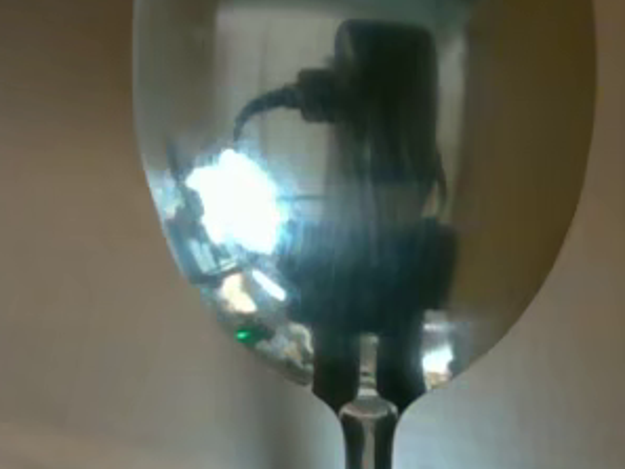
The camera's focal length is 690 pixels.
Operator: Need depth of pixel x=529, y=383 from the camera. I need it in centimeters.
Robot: 15.2 cm.
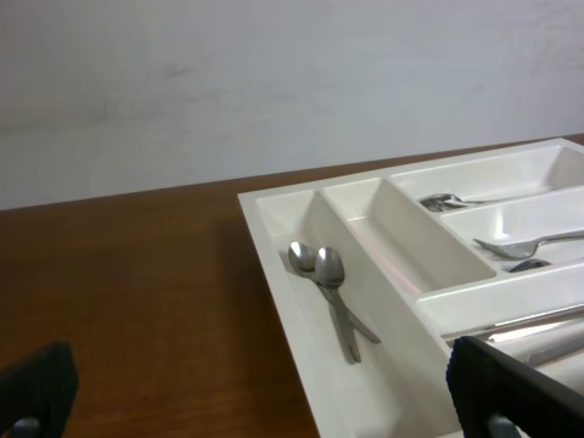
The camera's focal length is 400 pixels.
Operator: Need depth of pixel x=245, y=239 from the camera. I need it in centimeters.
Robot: 46.8 cm.
